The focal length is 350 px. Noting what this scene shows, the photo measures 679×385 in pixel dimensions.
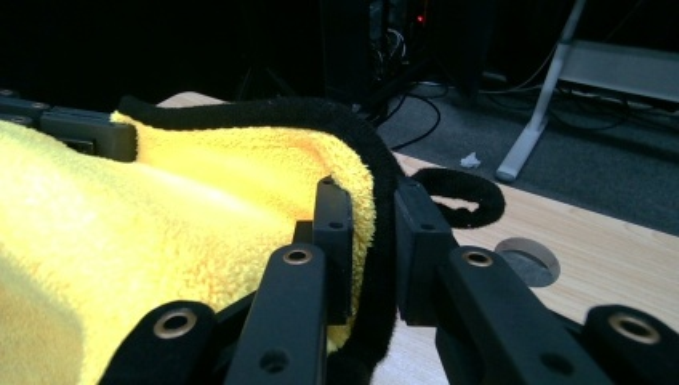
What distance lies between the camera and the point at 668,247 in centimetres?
28.1

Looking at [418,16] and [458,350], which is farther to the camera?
[418,16]

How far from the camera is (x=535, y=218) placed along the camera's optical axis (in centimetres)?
31.5

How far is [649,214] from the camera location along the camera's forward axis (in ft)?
3.63

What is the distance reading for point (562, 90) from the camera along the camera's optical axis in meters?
1.62

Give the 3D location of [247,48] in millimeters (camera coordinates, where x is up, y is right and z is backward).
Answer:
(579, -364, -1388)

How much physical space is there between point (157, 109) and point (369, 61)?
140.1 centimetres

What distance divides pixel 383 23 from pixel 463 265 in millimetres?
1724

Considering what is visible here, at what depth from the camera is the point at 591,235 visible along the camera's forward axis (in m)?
0.30

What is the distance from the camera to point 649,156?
1.30 m

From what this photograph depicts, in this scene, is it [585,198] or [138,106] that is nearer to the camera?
[138,106]

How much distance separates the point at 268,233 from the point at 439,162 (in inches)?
52.81

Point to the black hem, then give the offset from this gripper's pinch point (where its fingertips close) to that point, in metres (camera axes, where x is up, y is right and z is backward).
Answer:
(377, 233), offset (-0.002, 0.001, 0.023)

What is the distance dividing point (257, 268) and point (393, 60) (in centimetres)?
183.9

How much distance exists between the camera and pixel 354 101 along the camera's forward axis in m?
1.58

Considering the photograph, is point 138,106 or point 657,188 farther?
point 657,188

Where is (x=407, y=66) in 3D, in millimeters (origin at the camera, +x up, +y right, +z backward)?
(671, 368, -1836)

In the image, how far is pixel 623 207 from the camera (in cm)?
113.2
